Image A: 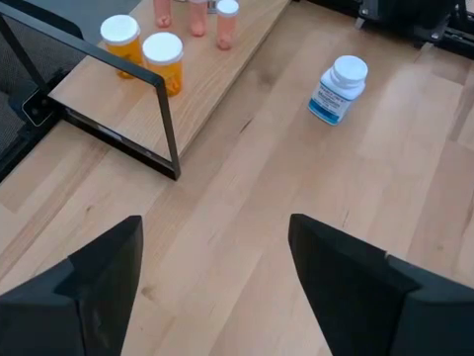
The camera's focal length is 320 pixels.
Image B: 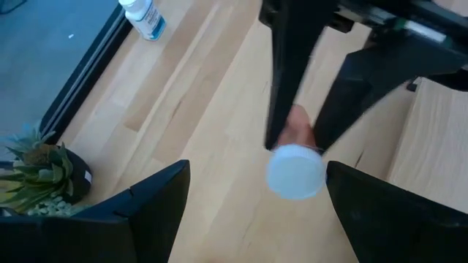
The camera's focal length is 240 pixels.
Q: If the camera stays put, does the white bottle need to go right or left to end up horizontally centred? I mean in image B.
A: right
